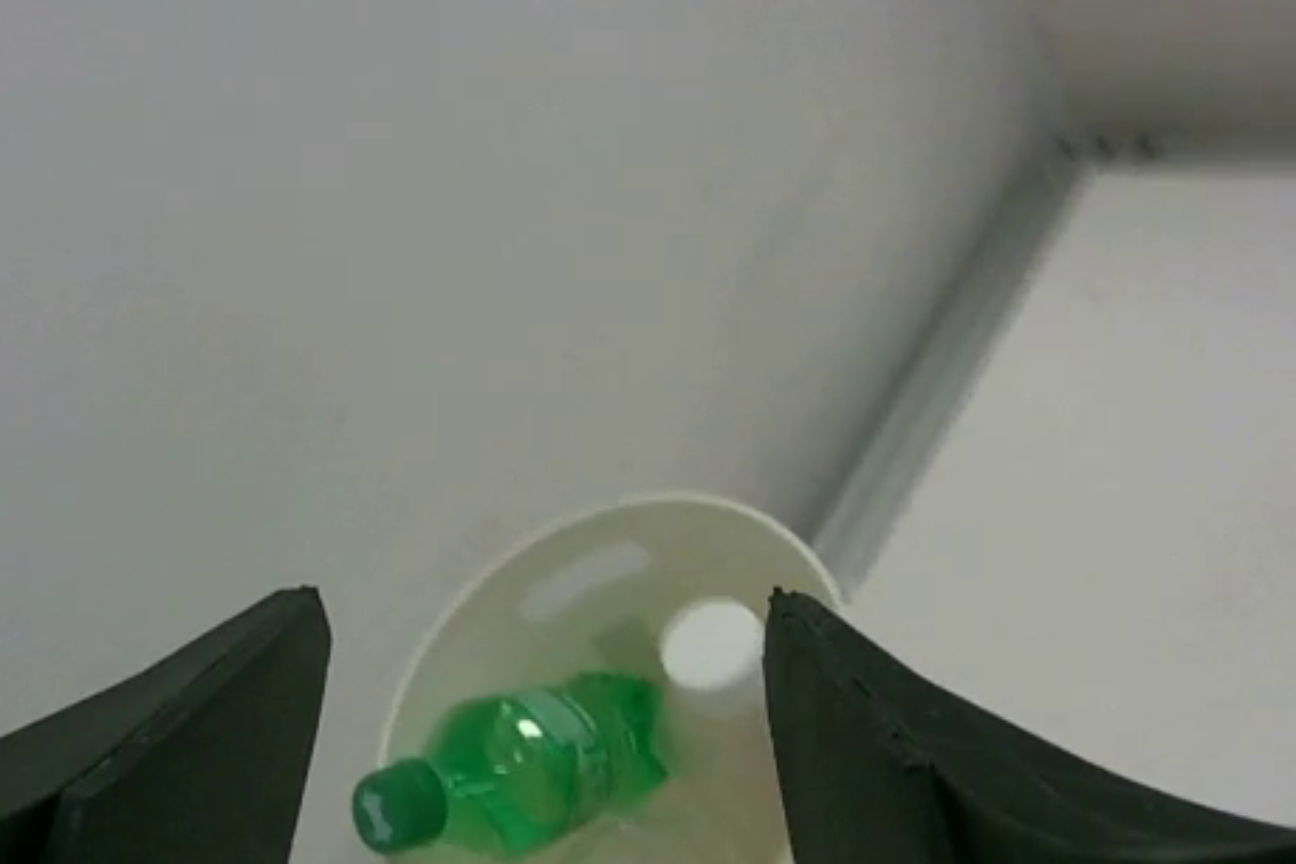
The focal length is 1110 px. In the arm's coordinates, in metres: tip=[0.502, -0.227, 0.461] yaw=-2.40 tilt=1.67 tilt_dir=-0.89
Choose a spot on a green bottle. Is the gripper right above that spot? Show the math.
Green bottle: pixel (520, 766)
Where the gripper would land: below the picture
Gap right in the picture ≈ -0.137 m
Gap up in the picture ≈ 0.131 m
Picture right, in the arm's axes = (cos(yaw), sin(yaw)) = (cos(-2.40), sin(-2.40)) = (-0.737, -0.675)
Picture up, in the arm's axes = (-sin(yaw), cos(yaw)) = (0.675, -0.737)
Move = gap right × picture right + gap up × picture up = -0.137 × (-0.737, -0.675) + 0.131 × (0.675, -0.737) = (0.189, -0.004) m
New position = tip + move = (0.502, -0.227) + (0.189, -0.004) = (0.691, -0.231) m
Distance to move = √(0.189² + (-0.004)²) = 0.189 m
Lined up (within 0.02 m)? 0.189 ≥ 0.02, so no
